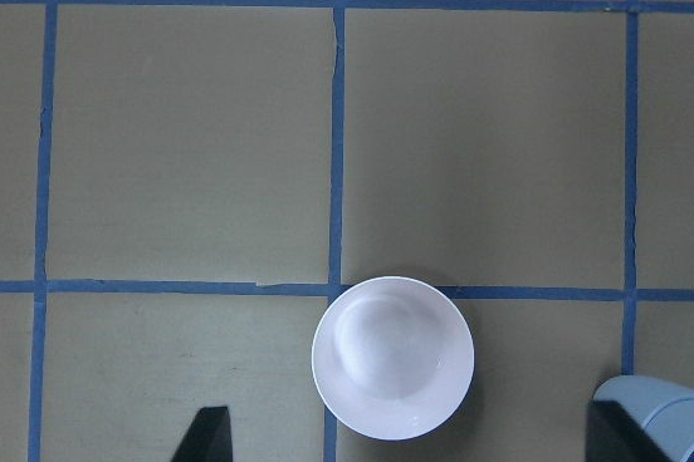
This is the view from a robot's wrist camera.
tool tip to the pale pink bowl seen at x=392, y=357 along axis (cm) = 30.2
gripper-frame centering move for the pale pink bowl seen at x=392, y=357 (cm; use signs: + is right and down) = [1.2, 9.8]
